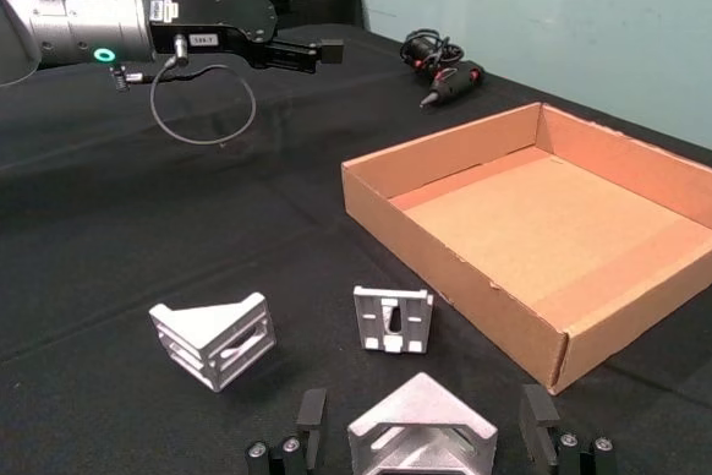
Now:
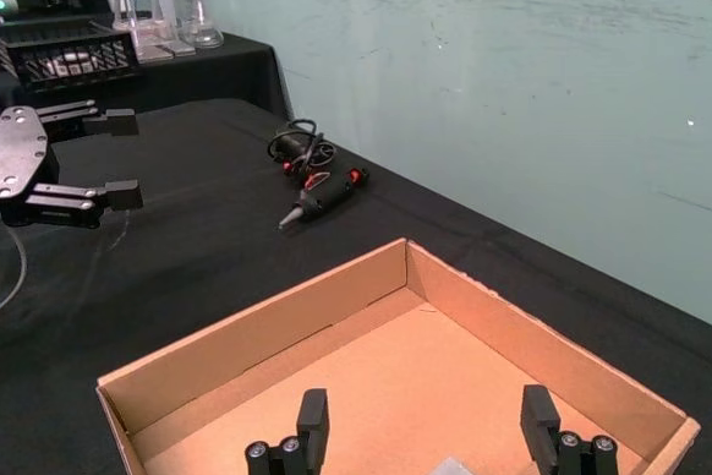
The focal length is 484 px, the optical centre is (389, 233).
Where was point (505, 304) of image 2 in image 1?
[629, 140]
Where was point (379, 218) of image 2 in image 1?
[500, 105]
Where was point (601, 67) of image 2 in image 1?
out of view
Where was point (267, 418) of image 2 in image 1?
[449, 209]
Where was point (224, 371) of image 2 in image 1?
[412, 180]
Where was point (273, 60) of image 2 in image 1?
[359, 0]
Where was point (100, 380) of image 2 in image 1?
[345, 163]
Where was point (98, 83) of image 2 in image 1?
hidden
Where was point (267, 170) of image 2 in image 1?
[391, 74]
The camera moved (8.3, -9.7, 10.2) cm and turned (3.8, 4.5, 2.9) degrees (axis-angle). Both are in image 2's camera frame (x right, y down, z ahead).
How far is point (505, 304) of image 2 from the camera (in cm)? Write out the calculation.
In image 1: (629, 140)
Lens distortion: small
Corrected for the turn = (629, 140) rotated by (-3.8, -4.5, -2.9) degrees = (577, 165)
Disparity in y = 165 - 304 = -139 px
Pixels from centre = 165 - 233 = -68 px
Depth = (focal length * move down - pixels from centre * move ahead) / disparity = (484 * (-9.7) - (-68) * 10.2) / (-139) = (-4694.8 - (-693.6)) / (-139) = -4001.2 / (-139) = 28.8 cm
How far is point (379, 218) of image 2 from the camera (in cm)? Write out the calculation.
In image 1: (500, 105)
Lens distortion: small
Corrected for the turn = (500, 105) rotated by (-3.8, -4.5, -2.9) degrees = (454, 136)
Disparity in y = 136 - 218 = -82 px
Pixels from centre = 136 - 233 = -97 px
Depth = (focal length * move down - pixels from centre * move ahead) / disparity = (484 * (-9.7) - (-97) * 10.2) / (-82) = (-4694.8 - (-989.4)) / (-82) = -3705.4 / (-82) = 45.2 cm
